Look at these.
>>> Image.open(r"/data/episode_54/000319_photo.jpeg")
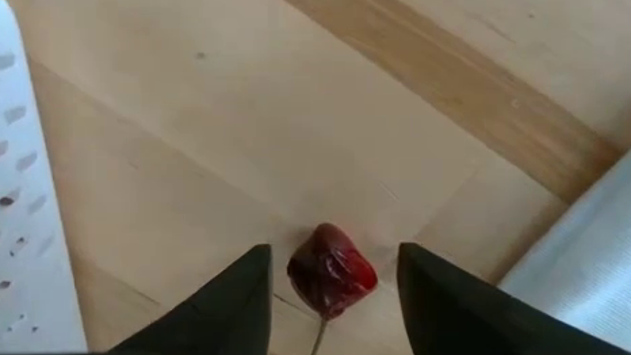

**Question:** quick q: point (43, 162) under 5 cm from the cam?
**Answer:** No

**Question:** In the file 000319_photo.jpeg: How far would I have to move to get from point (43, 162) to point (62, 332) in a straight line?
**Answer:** 4.6 cm

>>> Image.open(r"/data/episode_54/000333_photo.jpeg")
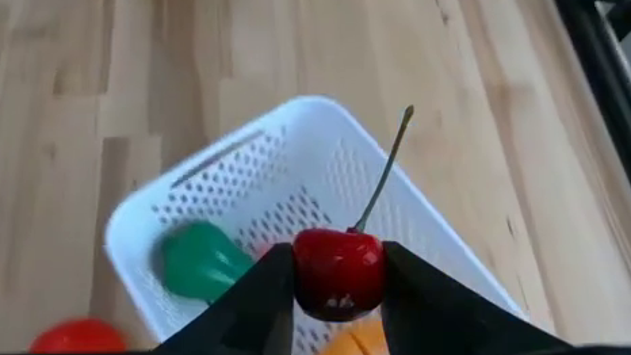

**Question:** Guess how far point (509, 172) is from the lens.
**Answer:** 34.8 cm

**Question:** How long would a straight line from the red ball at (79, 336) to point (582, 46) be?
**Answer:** 45.4 cm

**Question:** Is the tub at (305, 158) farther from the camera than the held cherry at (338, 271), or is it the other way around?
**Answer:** The tub

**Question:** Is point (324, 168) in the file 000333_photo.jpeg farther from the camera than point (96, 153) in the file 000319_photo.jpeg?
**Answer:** Yes

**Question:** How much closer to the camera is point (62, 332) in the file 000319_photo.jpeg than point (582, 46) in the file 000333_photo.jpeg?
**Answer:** 28.8 cm

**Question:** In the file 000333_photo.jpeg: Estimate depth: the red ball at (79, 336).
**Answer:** 23.4 cm

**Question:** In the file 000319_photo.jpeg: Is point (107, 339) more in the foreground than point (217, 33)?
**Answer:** No

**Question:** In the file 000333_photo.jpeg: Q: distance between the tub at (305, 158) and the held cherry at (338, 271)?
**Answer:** 21.5 cm

